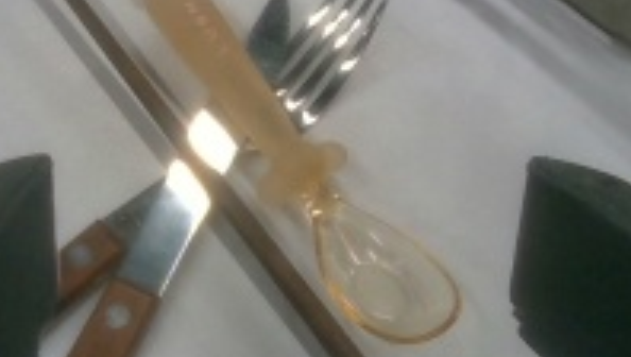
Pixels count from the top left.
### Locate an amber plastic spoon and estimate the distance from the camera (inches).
x=313, y=199, 7.3 in

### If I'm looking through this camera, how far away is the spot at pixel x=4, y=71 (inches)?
Its depth is about 8.2 in.

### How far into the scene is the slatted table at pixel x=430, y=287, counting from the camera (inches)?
I can't spot any slatted table.

